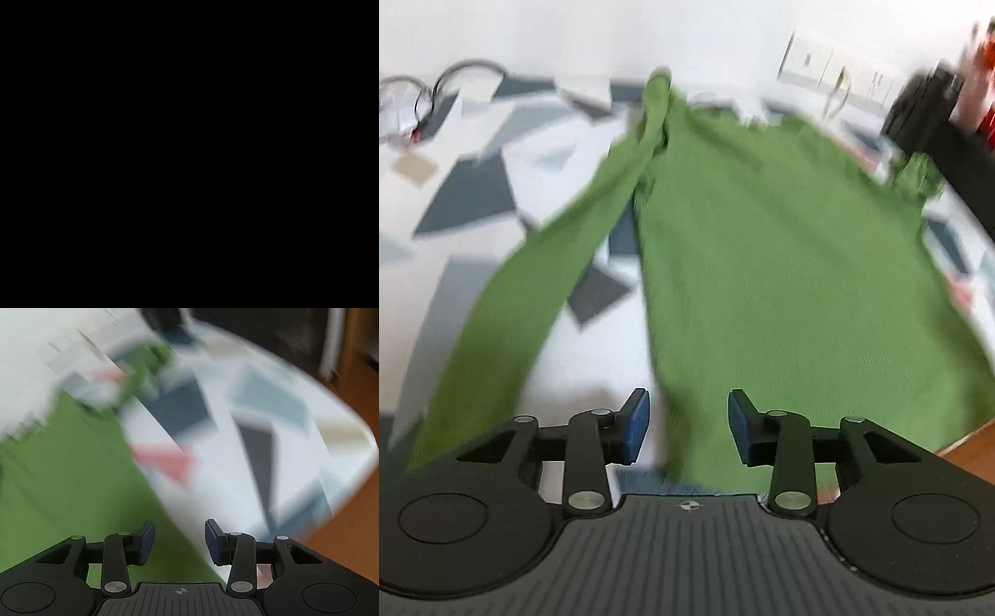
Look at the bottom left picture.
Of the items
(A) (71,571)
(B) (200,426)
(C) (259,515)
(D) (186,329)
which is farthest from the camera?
(D) (186,329)

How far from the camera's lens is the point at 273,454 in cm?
26.1

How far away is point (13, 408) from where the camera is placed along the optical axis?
0.472 metres

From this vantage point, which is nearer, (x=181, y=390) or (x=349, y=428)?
(x=349, y=428)

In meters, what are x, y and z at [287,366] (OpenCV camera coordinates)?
(0.187, -0.183, 0.356)

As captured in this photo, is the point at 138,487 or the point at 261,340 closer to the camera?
the point at 138,487

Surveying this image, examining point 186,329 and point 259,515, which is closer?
point 259,515

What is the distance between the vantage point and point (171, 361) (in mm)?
431

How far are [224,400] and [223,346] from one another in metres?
0.191

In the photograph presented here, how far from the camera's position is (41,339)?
1.323 ft

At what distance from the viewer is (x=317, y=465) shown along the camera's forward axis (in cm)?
23.9

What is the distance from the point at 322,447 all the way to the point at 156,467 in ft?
0.738

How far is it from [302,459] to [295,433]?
44 millimetres

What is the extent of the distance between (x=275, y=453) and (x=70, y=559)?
252 mm

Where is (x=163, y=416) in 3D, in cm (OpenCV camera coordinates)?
(-4.1, -7.2, 33.8)

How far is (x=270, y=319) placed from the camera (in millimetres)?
364

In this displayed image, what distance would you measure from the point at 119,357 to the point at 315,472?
521mm

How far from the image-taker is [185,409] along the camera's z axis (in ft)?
1.108

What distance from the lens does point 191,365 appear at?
0.408 m

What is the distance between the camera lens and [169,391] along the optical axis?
1.222 ft

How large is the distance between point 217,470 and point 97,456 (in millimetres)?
174

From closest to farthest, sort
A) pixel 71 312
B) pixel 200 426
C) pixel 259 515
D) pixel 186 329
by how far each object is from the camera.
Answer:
1. pixel 259 515
2. pixel 200 426
3. pixel 71 312
4. pixel 186 329

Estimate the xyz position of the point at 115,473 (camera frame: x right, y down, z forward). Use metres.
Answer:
(-0.098, 0.015, 0.279)
